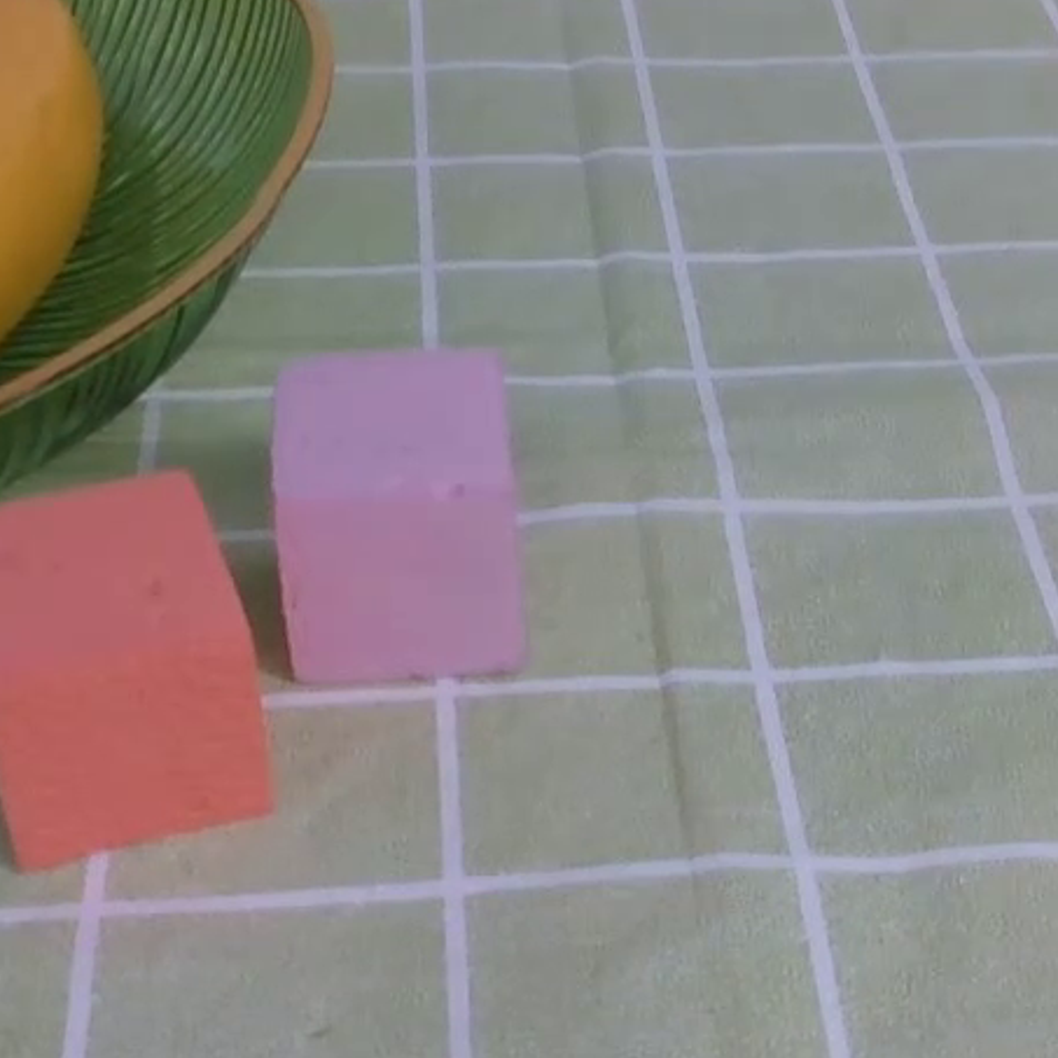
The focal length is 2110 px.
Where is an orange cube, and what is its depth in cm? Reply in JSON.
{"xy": [103, 631], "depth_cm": 27.0}
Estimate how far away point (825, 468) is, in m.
0.351
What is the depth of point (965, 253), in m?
0.400
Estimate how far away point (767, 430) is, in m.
0.359
